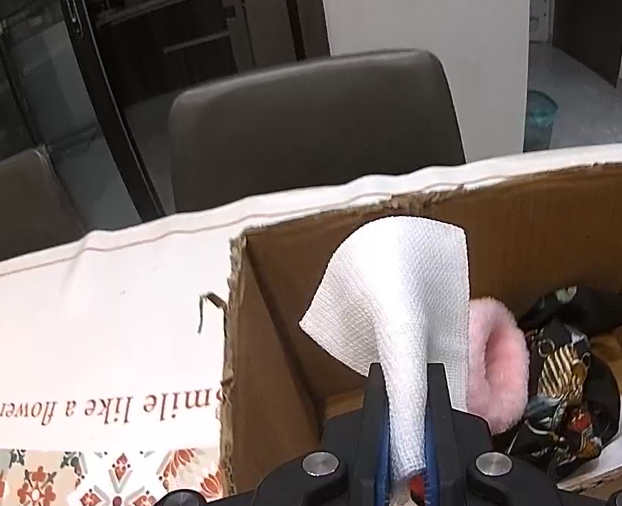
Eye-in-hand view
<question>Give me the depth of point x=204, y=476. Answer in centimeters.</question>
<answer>28.3 cm</answer>
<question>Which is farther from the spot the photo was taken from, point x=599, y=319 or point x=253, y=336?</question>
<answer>point x=599, y=319</answer>
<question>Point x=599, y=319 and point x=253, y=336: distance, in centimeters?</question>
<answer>20.3 cm</answer>
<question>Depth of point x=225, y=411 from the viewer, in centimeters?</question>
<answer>14.1 cm</answer>
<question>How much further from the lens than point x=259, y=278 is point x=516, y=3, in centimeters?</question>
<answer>84.4 cm</answer>
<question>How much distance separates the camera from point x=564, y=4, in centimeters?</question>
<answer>255.0 cm</answer>
